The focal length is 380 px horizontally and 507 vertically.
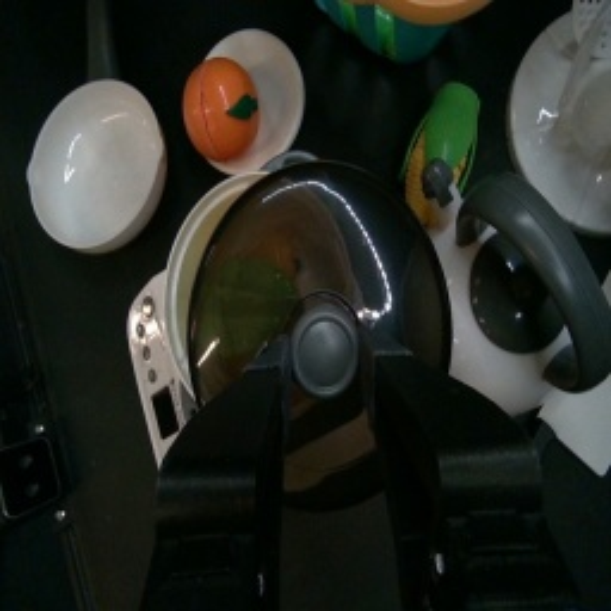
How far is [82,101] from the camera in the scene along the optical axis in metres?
0.317

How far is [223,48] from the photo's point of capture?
0.312 meters

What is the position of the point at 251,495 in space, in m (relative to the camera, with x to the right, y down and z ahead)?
(-0.010, 0.027, 0.071)

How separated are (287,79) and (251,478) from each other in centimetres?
27.9

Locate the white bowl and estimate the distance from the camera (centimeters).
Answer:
(96, 163), 32.4 centimeters

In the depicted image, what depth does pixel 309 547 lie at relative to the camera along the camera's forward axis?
0.273 m

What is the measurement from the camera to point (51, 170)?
315mm

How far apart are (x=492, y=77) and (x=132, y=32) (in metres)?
0.323

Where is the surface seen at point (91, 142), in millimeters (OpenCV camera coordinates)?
(-186, -108, 325)

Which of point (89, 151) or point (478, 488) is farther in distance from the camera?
point (89, 151)

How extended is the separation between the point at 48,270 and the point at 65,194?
0.057m

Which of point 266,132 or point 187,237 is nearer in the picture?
point 187,237

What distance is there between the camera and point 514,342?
207 mm

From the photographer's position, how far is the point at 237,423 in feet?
0.280

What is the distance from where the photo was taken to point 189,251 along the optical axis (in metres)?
0.220

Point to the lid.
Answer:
(318, 306)

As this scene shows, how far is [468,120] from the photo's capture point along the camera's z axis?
0.830ft

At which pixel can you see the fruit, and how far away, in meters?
(220,108), 0.255 meters

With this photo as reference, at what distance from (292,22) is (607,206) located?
0.875ft

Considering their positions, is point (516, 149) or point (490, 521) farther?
point (516, 149)
